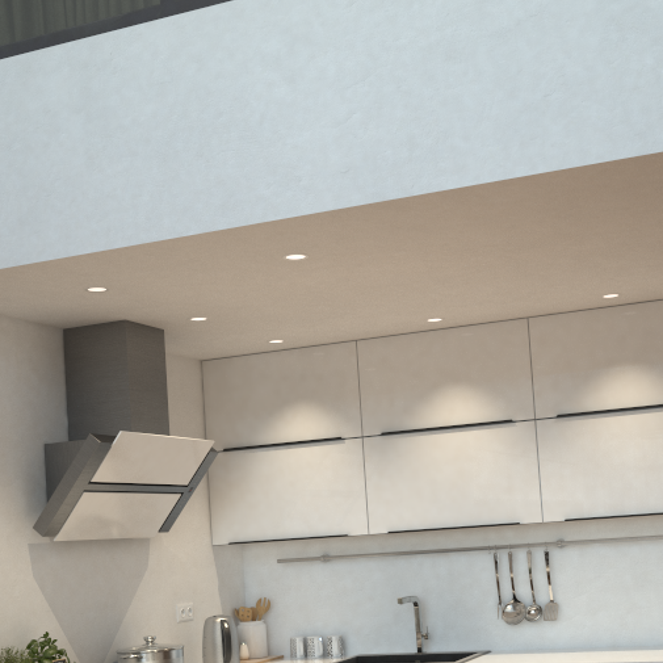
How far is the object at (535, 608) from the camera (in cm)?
560.7
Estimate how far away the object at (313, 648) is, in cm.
594.8
